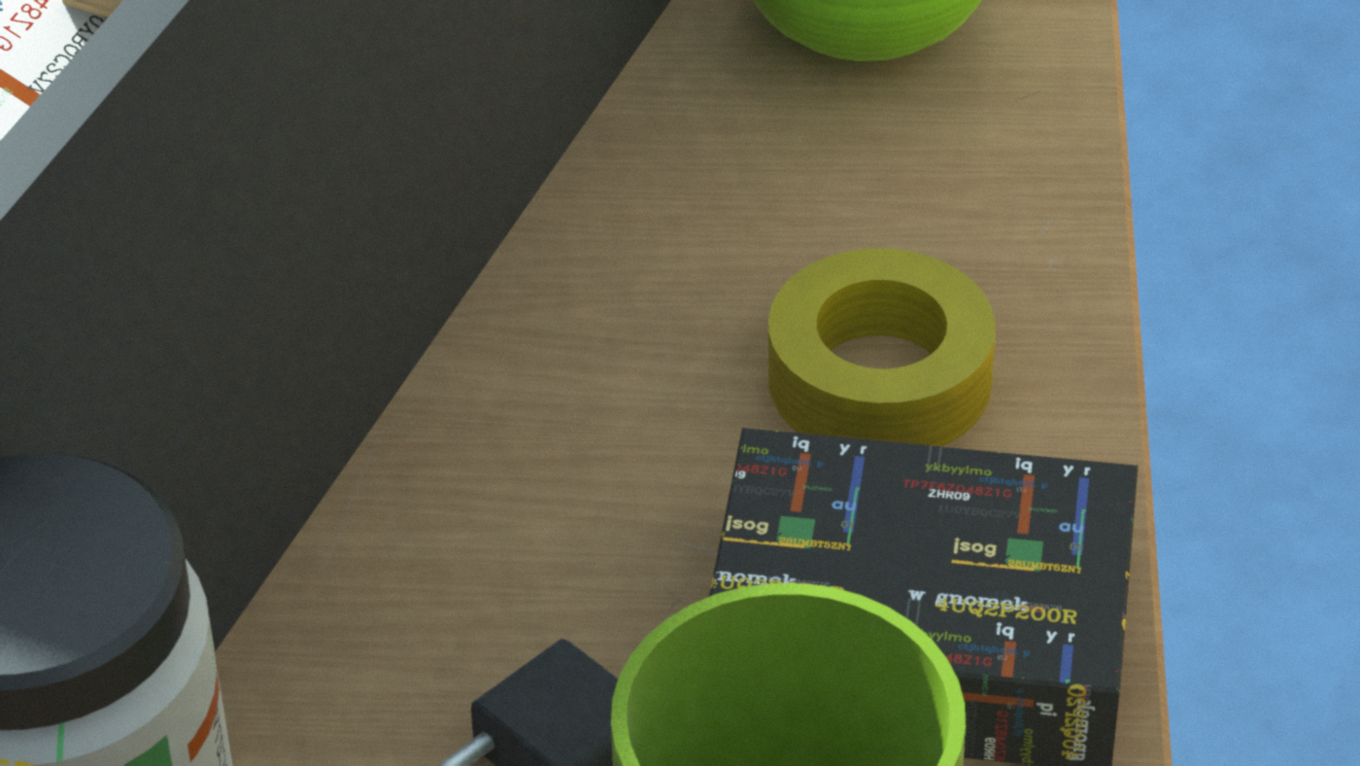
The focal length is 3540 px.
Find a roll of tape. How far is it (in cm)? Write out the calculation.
Position in the image: (884, 308)
Endpoints: (769, 333), (993, 355)
Size in the image = √((993 − 769)² + (355 − 333)²) = 225 px
Physical size ≈ 5.5 cm
Depth = focal length × physical size / size in the image = 3540 × 5.5 / 225 = 86.5 cm
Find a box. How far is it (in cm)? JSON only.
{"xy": [958, 570], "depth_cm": 79.2}
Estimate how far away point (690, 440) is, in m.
0.86
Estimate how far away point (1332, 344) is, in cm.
212.0
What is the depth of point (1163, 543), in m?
2.00
